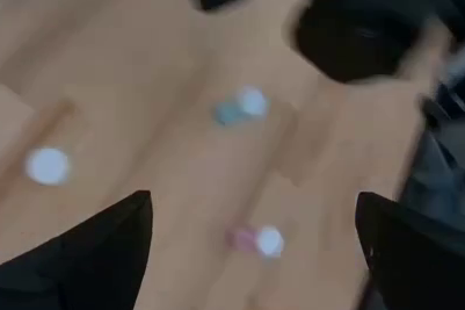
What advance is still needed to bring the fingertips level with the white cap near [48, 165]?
It's 14.9 centimeters.

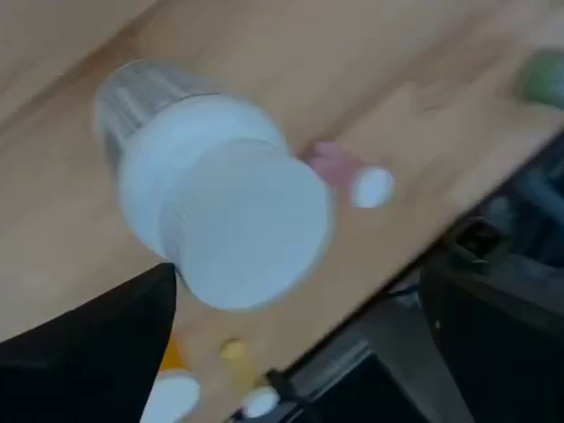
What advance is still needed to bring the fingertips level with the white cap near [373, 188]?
It's 12.6 centimeters.

